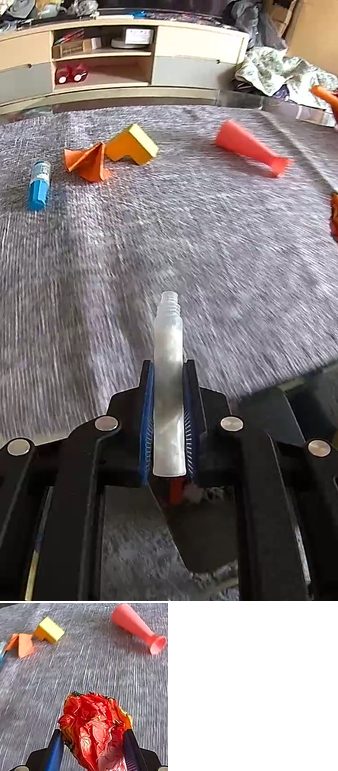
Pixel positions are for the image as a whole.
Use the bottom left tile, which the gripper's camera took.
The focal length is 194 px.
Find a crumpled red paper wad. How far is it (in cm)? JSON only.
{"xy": [95, 729], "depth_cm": 10.6}
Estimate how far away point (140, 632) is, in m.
0.25
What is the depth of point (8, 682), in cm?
27.5
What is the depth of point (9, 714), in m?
0.24
